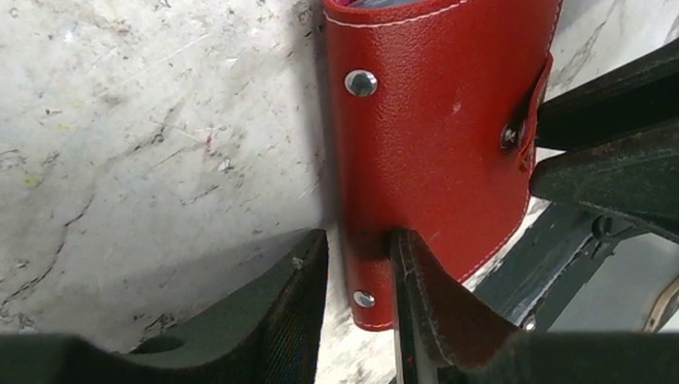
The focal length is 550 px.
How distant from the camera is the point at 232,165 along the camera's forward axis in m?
0.121

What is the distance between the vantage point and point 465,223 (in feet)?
0.536

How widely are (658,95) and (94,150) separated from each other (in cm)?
13.7

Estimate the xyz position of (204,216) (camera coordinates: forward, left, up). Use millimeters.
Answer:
(122, 29, -5)

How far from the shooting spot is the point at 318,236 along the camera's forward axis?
136 mm

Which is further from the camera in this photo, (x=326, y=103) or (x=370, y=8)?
(x=326, y=103)

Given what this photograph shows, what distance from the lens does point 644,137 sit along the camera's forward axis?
0.131 m

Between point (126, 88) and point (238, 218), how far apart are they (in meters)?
0.042

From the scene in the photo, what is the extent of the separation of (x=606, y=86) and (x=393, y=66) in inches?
2.79

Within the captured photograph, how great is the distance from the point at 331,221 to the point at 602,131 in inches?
3.28

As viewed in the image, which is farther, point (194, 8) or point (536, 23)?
point (536, 23)

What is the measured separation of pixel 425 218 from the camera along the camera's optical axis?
149 mm

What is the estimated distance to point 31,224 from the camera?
9.8cm

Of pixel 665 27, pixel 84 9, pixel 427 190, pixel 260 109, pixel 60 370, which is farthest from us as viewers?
pixel 665 27

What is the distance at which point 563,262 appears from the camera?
30.8 cm

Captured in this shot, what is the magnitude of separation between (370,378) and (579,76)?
15.0 centimetres

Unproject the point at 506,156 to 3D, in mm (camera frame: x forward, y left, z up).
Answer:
(160, -50, 11)

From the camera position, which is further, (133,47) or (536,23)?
(536,23)

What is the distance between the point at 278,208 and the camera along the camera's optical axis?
137 millimetres

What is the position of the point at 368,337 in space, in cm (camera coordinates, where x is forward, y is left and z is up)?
(19.7, -1.1, -5.2)

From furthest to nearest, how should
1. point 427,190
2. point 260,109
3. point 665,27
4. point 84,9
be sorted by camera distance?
point 665,27, point 427,190, point 260,109, point 84,9

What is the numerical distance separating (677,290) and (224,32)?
729 mm

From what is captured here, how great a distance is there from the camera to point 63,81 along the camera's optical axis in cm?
9.1
